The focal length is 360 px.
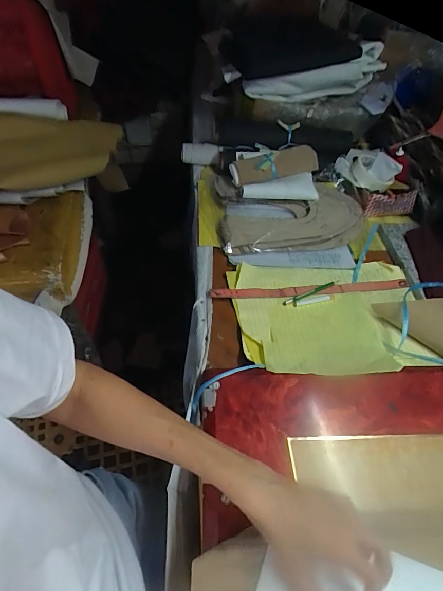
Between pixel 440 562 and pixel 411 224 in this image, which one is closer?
pixel 440 562

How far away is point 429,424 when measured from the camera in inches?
17.91

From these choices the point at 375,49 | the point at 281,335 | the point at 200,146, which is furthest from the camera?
the point at 375,49

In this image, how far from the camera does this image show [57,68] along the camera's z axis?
3.095 ft

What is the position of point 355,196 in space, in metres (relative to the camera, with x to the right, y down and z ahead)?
(0.320, -0.237, 0.846)

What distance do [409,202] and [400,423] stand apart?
584mm

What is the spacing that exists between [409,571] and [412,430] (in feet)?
0.51

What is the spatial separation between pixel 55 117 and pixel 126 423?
2.656 feet

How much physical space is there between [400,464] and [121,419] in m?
0.33

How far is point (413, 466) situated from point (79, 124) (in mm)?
981

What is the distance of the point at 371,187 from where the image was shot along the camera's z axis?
0.84m

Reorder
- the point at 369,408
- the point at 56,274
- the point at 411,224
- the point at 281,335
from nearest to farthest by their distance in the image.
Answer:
the point at 369,408
the point at 281,335
the point at 56,274
the point at 411,224

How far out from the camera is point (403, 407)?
468mm

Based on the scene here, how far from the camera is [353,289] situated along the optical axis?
2.175 feet

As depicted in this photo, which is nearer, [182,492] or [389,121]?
[182,492]

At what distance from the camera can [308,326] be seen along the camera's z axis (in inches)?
22.57

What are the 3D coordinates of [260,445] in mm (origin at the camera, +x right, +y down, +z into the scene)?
(46, 176, 416)

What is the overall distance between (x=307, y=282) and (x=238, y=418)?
0.30m

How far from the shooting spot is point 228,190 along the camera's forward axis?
77.4cm

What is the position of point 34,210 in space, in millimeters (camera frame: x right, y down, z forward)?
(-400, -182, 758)

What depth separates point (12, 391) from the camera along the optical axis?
26.9cm

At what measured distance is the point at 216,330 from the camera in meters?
0.57
